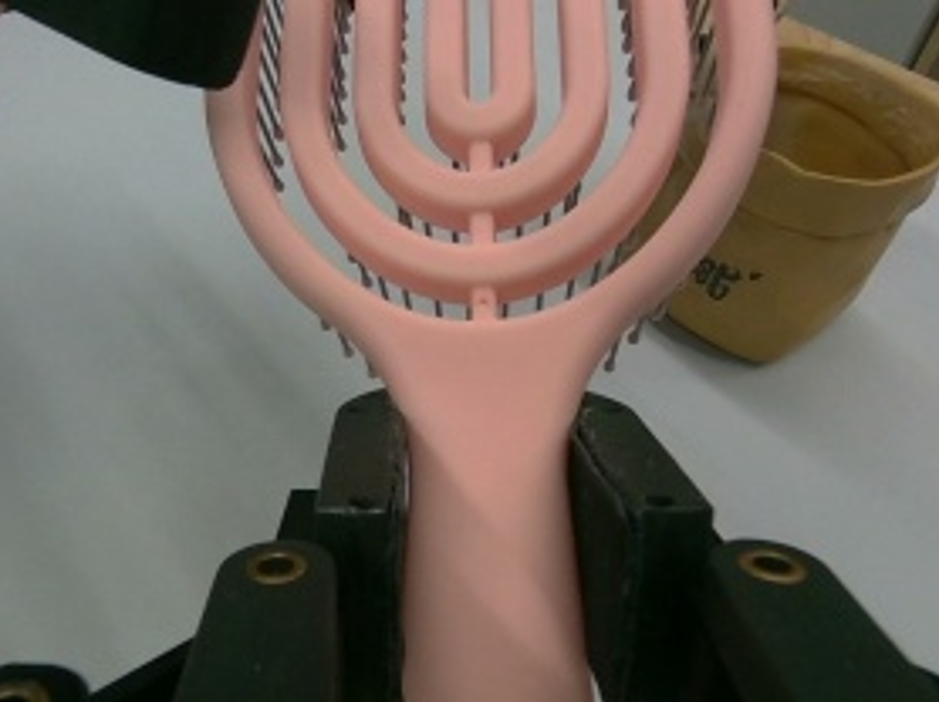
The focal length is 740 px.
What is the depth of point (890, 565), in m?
0.211
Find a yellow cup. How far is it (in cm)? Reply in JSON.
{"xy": [859, 143], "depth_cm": 24.2}
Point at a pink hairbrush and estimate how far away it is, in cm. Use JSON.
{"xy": [467, 217], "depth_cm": 8.7}
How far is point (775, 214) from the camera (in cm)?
21.2
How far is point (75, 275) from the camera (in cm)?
29.0
